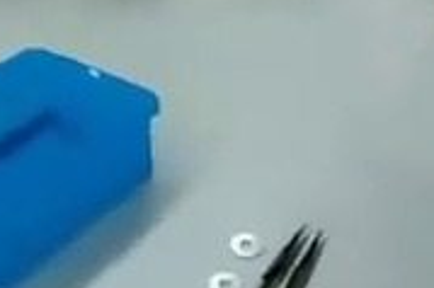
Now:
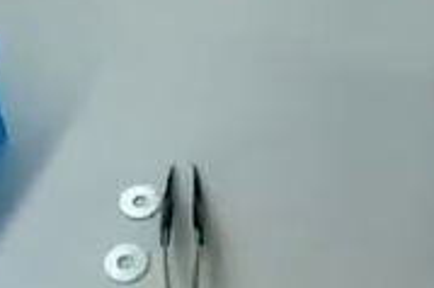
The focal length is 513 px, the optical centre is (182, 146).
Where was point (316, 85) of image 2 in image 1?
[402, 188]
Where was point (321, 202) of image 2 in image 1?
[381, 277]
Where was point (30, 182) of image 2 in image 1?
[164, 212]
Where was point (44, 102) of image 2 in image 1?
[186, 154]
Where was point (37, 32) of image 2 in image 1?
[188, 95]
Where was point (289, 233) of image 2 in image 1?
out of view
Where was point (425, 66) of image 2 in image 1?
out of view
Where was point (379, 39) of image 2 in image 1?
out of view
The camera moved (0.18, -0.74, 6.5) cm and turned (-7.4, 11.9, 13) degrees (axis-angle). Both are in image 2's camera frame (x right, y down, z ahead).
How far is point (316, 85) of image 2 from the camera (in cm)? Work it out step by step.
Same point in image 1: (402, 188)
Lens distortion: too large to triangulate
Depth ~ 25.6 cm
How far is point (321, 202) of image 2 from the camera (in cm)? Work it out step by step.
Same point in image 1: (381, 277)
Lens distortion: too large to triangulate
Depth ~ 20.5 cm
